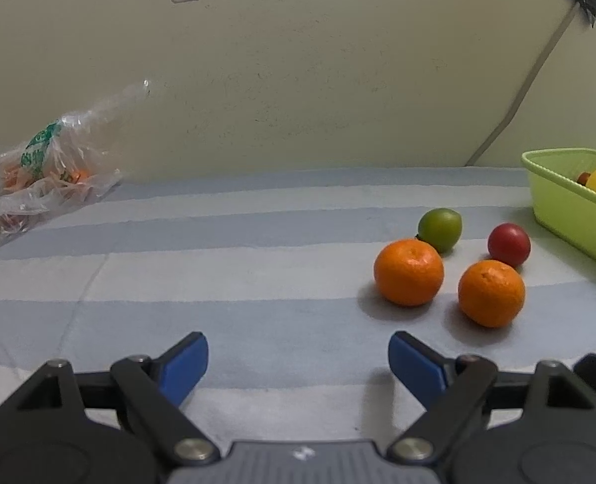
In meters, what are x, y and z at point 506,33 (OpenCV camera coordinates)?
(0.239, -0.242, 0.327)

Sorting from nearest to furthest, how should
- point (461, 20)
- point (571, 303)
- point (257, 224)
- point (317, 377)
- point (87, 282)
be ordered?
point (317, 377) → point (571, 303) → point (87, 282) → point (257, 224) → point (461, 20)

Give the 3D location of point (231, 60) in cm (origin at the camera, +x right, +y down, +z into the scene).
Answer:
(-6.9, -18.9, 34.6)

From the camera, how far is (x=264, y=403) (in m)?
0.15

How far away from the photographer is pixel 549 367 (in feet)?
0.28

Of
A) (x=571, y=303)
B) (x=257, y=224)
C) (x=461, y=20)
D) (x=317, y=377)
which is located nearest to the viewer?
(x=317, y=377)

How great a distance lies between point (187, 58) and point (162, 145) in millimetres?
102

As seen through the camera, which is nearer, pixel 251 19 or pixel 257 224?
pixel 257 224

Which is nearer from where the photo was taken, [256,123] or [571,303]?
[571,303]

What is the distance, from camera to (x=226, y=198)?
33.9 cm

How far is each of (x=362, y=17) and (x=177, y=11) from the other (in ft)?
0.63

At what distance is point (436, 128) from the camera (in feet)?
1.28

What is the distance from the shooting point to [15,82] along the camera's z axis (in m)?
0.32

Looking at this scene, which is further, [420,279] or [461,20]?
[461,20]

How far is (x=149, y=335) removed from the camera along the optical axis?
0.18m

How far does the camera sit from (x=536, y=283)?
19.8 cm

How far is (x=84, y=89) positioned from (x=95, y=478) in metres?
0.42

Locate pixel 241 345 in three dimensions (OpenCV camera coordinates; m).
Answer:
(-0.028, 0.051, 0.176)

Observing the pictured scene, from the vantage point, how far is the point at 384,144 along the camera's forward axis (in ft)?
1.31

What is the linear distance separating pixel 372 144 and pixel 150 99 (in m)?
0.25

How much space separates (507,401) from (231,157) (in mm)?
371

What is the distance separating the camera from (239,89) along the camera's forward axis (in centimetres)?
36.3

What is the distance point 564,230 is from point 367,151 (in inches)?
9.17
